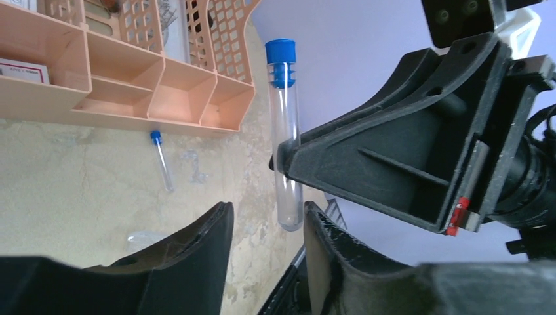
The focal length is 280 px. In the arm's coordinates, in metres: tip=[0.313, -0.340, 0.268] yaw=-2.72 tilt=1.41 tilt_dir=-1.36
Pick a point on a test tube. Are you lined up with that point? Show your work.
Test tube: at (280, 47)
Going straight down, the gripper lands at: (267, 207)
Error right in the picture ≈ -0.044 m (measured parallel to the ground, though from here the point appears right of the landing spot)
Error up in the picture ≈ 0.048 m
Picture right, in the arm's axes = (cos(yaw), sin(yaw)) = (cos(-2.72), sin(-2.72)) = (-0.912, -0.409)
Picture up, in the arm's axes = (-sin(yaw), cos(yaw)) = (0.409, -0.912)
Move = error right * picture right + error up * picture up = -0.044 * (-0.912, -0.409) + 0.048 * (0.409, -0.912) = (0.060, -0.026) m
Target = tip + move = (0.313, -0.340) + (0.060, -0.026) = (0.373, -0.366) m
Length of the move = sqrt(0.060^2 + (-0.026)^2) = 0.065 m
Lined up (within 0.02 m)? 0.065 >= 0.02, so no
